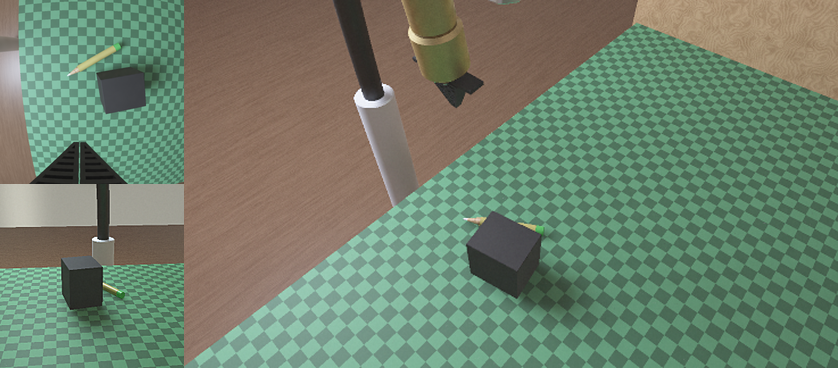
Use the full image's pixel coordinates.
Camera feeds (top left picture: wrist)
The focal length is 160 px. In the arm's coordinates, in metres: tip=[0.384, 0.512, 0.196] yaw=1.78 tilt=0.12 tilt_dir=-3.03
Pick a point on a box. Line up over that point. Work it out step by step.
Box: pixel (121, 89)
Spot straight below the gripper: (79, 77)
Gap right in the picture ≈ 0.084 m
Gap up in the picture ≈ -0.005 m
Picture right, in the arm's axes = (cos(yaw), sin(yaw)) = (cos(1.78), sin(1.78)) = (-0.208, 0.978)
Picture up, in the arm's axes = (-sin(yaw), cos(yaw)) = (-0.978, -0.208)
Move = gap right × picture right + gap up × picture up = 0.084 × (-0.208, 0.978) + (-0.005) × (-0.978, -0.208) = (-0.013, 0.083) m
Target = tip + move = (0.384, 0.512) + (-0.013, 0.083) = (0.371, 0.595) m
Distance to move = √((-0.013)² + 0.083²) = 0.084 m
Lined up already (within 0.02 m)? 0.084 ≥ 0.02, so no
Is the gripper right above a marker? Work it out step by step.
Marker: pixel (96, 58)
Spot straight below the gripper: (79, 77)
Gap right in the picture ≈ 0.039 m
Gap up in the picture ≈ 0.048 m
Picture right, in the arm's axes = (cos(yaw), sin(yaw)) = (cos(1.78), sin(1.78)) = (-0.208, 0.978)
Picture up, in the arm's axes = (-sin(yaw), cos(yaw)) = (-0.978, -0.208)
Move = gap right × picture right + gap up × picture up = 0.039 × (-0.208, 0.978) + 0.048 × (-0.978, -0.208) = (-0.055, 0.028) m
Target = tip + move = (0.384, 0.512) + (-0.055, 0.028) = (0.329, 0.540) m
Distance to move = √((-0.055)² + 0.028²) = 0.062 m
Lined up (within 0.02 m)? 0.062 ≥ 0.02, so no
